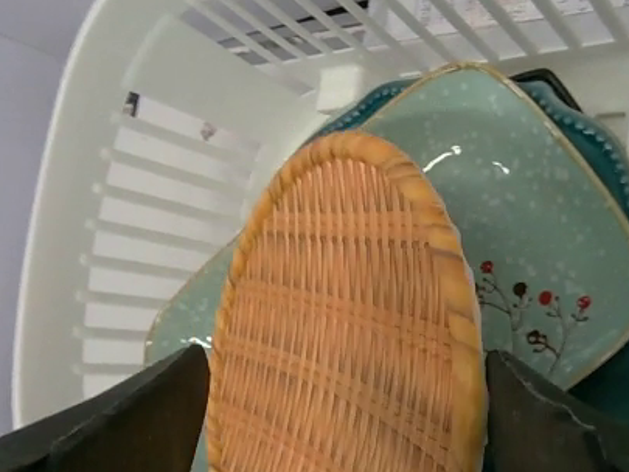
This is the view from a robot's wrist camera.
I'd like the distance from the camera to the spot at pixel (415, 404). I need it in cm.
roughly 17.3 centimetres

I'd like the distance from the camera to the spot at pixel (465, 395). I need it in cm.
roughly 14.3 centimetres

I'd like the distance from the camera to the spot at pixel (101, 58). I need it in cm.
roughly 36.8 centimetres

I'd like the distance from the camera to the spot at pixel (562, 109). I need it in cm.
roughly 22.1 centimetres

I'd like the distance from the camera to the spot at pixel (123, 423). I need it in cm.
roughly 10.1 centimetres

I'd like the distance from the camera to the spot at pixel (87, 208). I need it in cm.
roughly 38.2 centimetres

